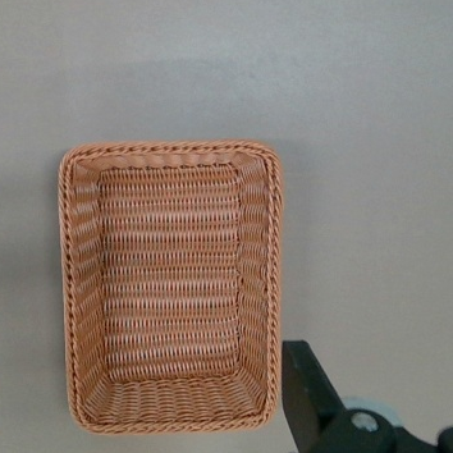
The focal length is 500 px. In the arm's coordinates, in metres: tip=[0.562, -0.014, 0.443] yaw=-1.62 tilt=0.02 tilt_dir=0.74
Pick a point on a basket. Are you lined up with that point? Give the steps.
Basket: at (170, 223)
Spot straight below the gripper: (161, 183)
Error right in the picture ≈ 0.009 m
Error up in the picture ≈ -0.049 m
Picture right, in the arm's axes = (cos(yaw), sin(yaw)) = (cos(-1.62), sin(-1.62)) = (-0.049, -0.999)
Picture up, in the arm's axes = (-sin(yaw), cos(yaw)) = (0.999, -0.049)
Move = error right × picture right + error up × picture up = 0.009 × (-0.049, -0.999) + (-0.049) × (0.999, -0.049) = (-0.049, -0.007) m
New position = tip + move = (0.562, -0.014) + (-0.049, -0.007) = (0.513, -0.021) m
Distance to move = √((-0.049)² + (-0.007)²) = 0.049 m
Lined up (within 0.02 m)? 0.049 ≥ 0.02, so no
